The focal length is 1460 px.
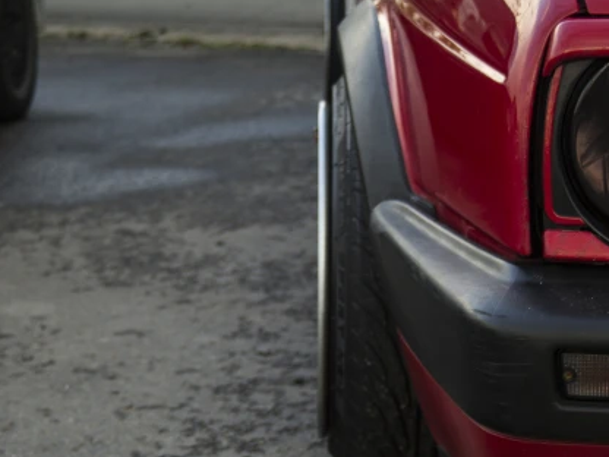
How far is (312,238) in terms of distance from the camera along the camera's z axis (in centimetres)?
407

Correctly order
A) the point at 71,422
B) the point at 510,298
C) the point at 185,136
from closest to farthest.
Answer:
the point at 510,298 < the point at 71,422 < the point at 185,136

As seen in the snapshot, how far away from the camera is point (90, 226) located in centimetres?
424

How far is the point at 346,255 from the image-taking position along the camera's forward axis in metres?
2.32

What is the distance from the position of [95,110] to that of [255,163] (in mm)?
1169

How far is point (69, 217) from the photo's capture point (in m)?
4.33

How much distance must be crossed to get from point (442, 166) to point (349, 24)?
64 centimetres

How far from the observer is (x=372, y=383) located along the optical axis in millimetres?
2348

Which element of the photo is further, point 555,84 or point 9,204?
point 9,204

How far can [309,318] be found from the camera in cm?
344

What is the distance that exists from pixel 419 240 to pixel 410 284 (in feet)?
0.20

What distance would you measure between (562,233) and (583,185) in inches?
2.5

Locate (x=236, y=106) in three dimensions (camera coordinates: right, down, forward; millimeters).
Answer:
(-271, -486, 5823)

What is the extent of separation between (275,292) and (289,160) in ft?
4.43

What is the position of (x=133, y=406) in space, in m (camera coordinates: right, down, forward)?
(-0.34, 0.36, 2.96)

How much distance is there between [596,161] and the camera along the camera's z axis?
1.77 meters

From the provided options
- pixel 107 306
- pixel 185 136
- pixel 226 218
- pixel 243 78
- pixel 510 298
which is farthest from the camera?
pixel 243 78

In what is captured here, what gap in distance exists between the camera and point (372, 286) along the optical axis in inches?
89.9

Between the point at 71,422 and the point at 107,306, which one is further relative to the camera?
the point at 107,306

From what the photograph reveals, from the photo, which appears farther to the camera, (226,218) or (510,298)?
(226,218)

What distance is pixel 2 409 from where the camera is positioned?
2.96 meters

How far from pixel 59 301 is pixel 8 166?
1453 millimetres

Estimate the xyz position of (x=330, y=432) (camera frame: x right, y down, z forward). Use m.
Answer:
(0.04, 0.36, 2.56)
